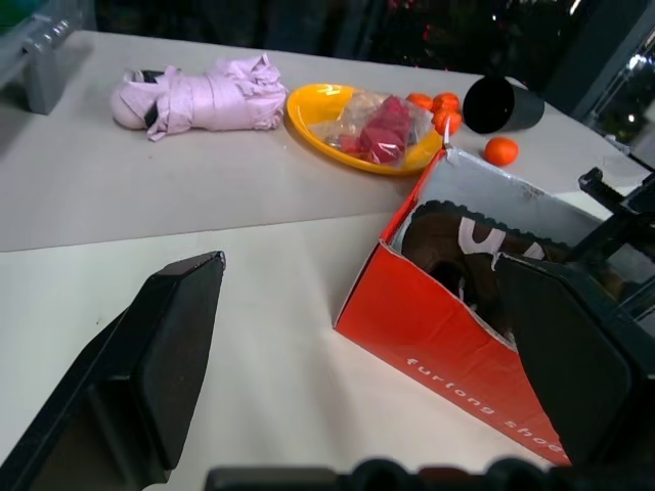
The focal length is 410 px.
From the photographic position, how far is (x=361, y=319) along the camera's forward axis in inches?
10.06

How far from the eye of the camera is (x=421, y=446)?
22.9 cm

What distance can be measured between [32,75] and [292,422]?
35.1 cm

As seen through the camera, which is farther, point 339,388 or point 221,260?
point 339,388

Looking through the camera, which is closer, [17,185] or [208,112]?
[17,185]

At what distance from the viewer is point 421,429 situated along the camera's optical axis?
236mm

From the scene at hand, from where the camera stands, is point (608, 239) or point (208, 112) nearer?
point (608, 239)

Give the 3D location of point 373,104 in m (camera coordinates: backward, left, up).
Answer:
(-0.484, -0.055, 0.170)

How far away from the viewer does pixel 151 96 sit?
0.355 meters

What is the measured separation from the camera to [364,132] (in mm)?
425

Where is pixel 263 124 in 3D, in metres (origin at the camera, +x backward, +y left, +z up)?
(-0.424, 0.067, 0.128)

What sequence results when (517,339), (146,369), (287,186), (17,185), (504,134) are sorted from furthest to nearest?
(504,134) > (287,186) > (17,185) > (517,339) > (146,369)

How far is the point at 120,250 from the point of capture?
0.273m

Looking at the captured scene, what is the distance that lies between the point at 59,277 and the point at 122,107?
0.181 meters

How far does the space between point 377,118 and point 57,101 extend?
0.322 metres

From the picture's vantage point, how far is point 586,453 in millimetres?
68

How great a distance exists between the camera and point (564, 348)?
0.247ft

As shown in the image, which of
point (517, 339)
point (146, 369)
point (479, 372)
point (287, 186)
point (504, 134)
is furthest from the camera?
point (504, 134)

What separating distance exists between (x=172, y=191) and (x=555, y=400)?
12.43 inches

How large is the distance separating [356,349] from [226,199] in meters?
0.168

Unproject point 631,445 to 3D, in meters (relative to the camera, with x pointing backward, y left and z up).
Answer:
(-0.062, -0.047, -0.031)

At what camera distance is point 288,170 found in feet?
1.309
